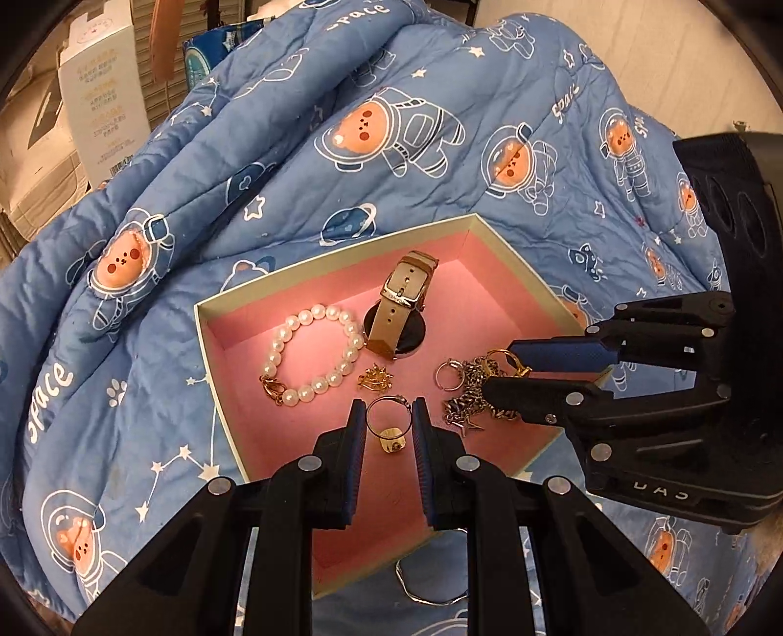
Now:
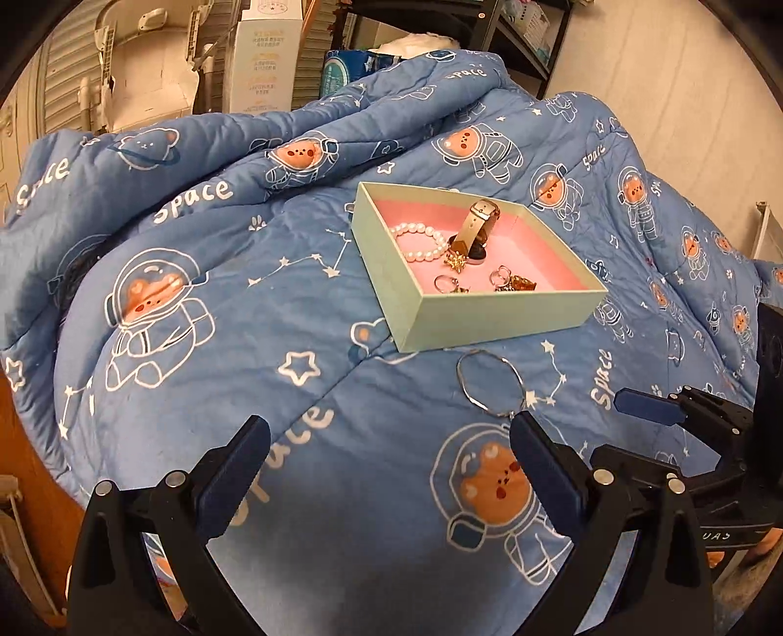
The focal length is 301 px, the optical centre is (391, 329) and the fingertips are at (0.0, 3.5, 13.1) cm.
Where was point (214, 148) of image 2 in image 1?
[30, 321]
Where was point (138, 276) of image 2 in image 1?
[56, 529]
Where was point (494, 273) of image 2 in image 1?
[439, 369]
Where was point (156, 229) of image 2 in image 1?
[37, 457]
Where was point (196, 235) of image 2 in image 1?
[68, 454]
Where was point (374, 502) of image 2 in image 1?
out of view
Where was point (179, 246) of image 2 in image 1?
[63, 480]
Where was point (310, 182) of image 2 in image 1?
[156, 285]
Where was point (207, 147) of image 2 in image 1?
[23, 325]
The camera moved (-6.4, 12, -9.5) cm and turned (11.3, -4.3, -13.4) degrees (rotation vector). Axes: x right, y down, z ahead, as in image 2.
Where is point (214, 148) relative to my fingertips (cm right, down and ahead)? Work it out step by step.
Match in image 1: (30, 321)
Lens distortion: too large to triangulate
Depth ≈ 19.7 cm
Right of the camera ≈ -15.8 cm
Down from the camera ≈ -16.2 cm
From the fingertips = (right, down, depth) - fingertips = (-15.8, -16.2, 19.7) - (0.0, 3.5, 13.1) = (-15.8, -19.7, 6.6) cm
Would the fingertips close on that exact spot? no
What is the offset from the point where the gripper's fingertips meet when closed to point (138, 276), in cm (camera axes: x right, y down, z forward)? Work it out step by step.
Match in image 1: (56, 529)
Lens distortion: too large to triangulate
Depth ≈ 14.6 cm
Right of the camera ≈ -17.0 cm
Down from the camera ≈ -3.6 cm
From the fingertips = (right, down, depth) - fingertips = (-17.0, -3.6, 14.6) - (0.0, 3.5, 13.1) = (-17.0, -7.1, 1.5) cm
Would the fingertips close on that exact spot? no
